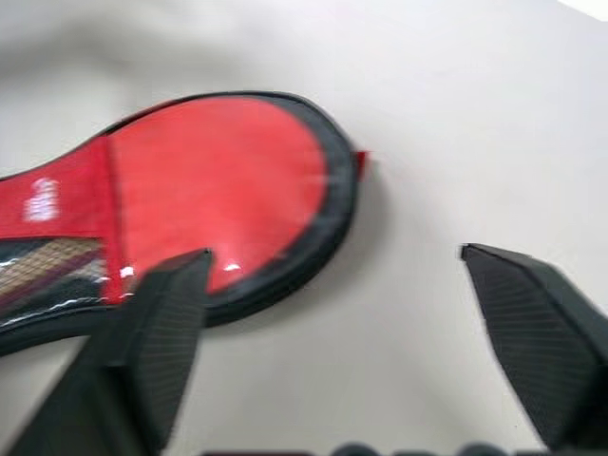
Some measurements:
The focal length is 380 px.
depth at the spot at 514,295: 0.079 m
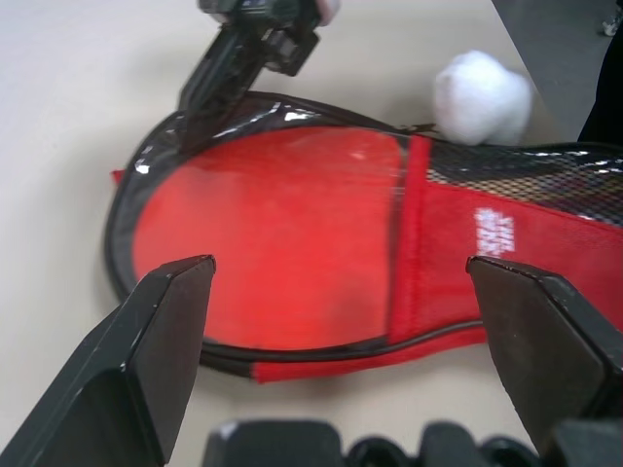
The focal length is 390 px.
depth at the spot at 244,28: 0.184 m
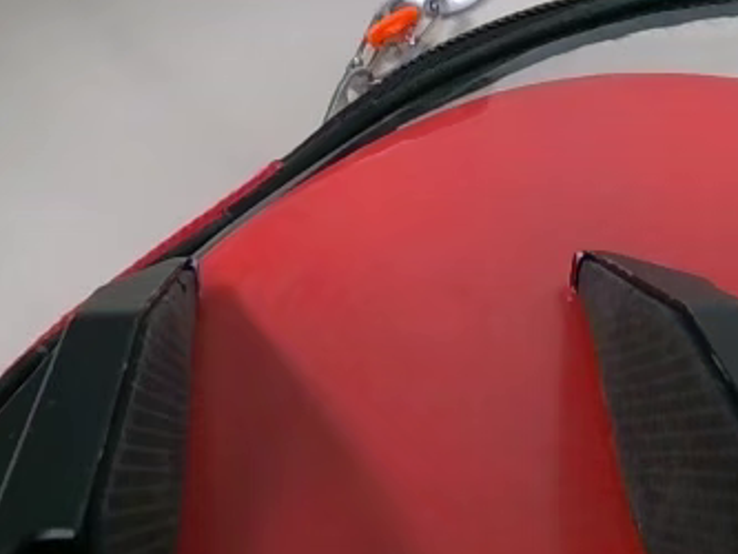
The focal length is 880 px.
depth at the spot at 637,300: 0.086 m
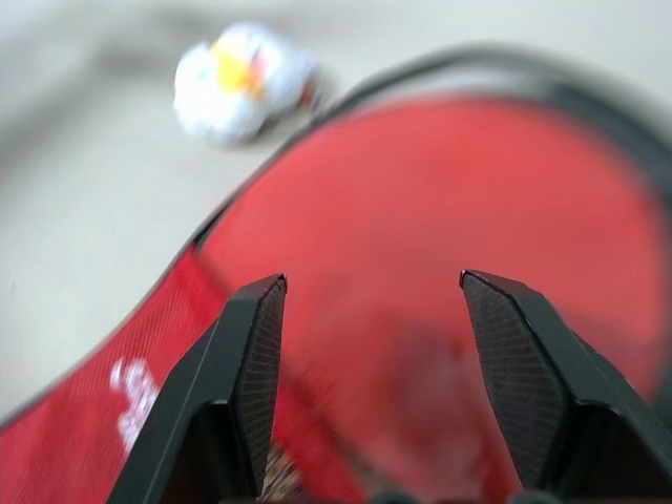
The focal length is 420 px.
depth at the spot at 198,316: 0.144 m
